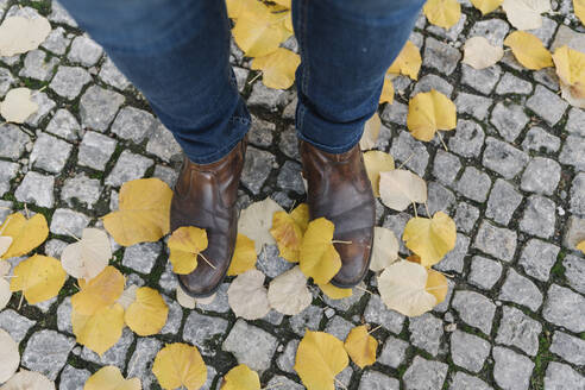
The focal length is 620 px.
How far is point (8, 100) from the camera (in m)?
1.02
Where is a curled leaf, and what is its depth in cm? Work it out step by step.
Location: (186, 249)
Opposite edges: (177, 272), (194, 227)
Apparent size = √((194 - 177)² + (272 - 227)²) = 48 px
True size ≈ 7.0 cm
Depth = focal length × true size / apparent size = 620 × 7.0 / 48 = 90.4 cm
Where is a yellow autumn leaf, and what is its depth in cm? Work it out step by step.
Location: (140, 212)
Opposite edges: (117, 241), (163, 182)
Apparent size = √((163 - 117)² + (241 - 182)²) = 75 px
True size ≈ 11.7 cm
Depth = focal length × true size / apparent size = 620 × 11.7 / 75 = 96.7 cm
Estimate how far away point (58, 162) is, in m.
1.00
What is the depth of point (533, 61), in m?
1.05
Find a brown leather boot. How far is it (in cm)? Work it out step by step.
Location: (211, 215)
Opposite edges: (202, 296), (215, 162)
Apparent size = √((215 - 202)² + (296 - 162)²) = 135 px
True size ≈ 19.8 cm
Depth = focal length × true size / apparent size = 620 × 19.8 / 135 = 90.9 cm
